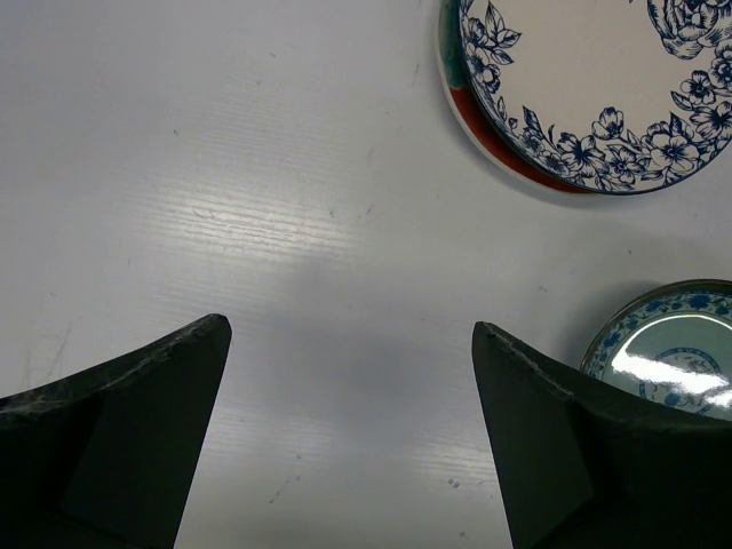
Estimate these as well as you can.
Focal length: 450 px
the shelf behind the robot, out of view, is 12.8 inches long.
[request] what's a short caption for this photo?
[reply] gripper over a table with dishes
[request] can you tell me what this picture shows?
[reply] two dark gripper fingers reach over a worn white table, with stacked plates at the top right and a blue-patterned dish at the right edge.
[request] Depth reading at the floral plate at pixel x=595, y=80, in centimeters?
[reply] 30.1 cm
[request] how far away is the point at x=152, y=319 from the camera in this shot
[centimeters]
[reply] 29.9 cm
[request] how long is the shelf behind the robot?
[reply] 12.8 inches
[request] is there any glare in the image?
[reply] yes, on the dish at the right and a bit on the table
